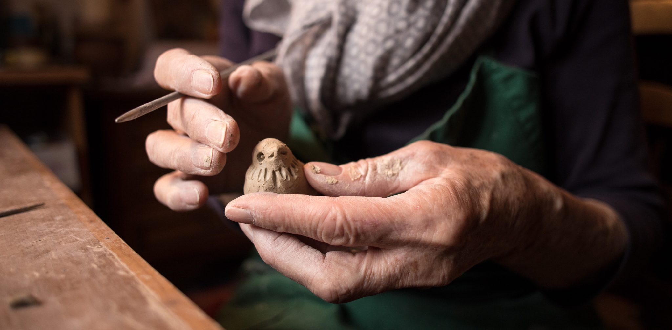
Does the width of the clay bird figurine exceed 1.3 cm?
yes
How much does the clay bird figurine measure along its longest side?
Roughly 4.0 cm.
Depth to the clay bird figurine, please.
25.3 cm.
Taking depth into account, what's the distance between the clay bird figurine at (275, 170) and the metal carving tool at (177, 94)?
Roughly 7.0 cm in a straight line.
